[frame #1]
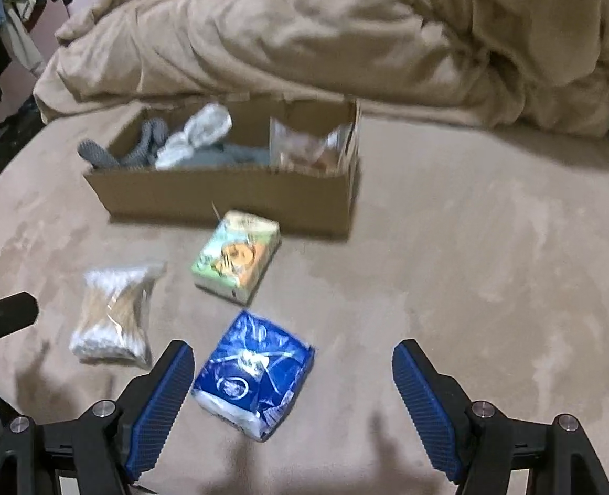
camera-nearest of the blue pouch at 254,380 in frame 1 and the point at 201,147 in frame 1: The blue pouch at 254,380 in frame 1.
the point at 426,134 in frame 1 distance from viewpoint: 37.3 cm.
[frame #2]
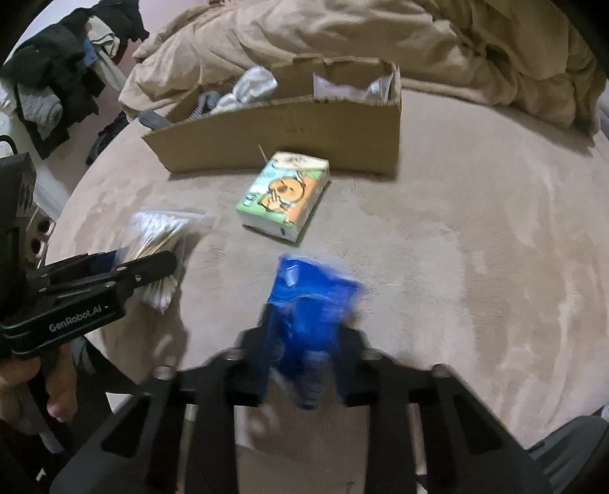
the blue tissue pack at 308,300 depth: 11.5 cm.
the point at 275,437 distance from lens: 11.1 cm.
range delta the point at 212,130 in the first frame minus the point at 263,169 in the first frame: 5.6 cm.
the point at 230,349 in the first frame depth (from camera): 19.8 cm.
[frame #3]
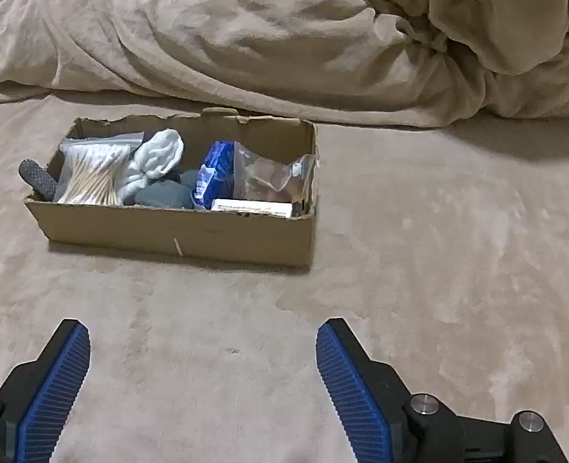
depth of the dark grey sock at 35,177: 30.7 cm.
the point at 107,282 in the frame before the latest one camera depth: 10.0 cm.
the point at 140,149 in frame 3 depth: 33.8 cm.
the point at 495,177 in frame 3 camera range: 43.3 cm.
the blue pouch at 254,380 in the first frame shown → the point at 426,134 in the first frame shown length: 34.7 cm.
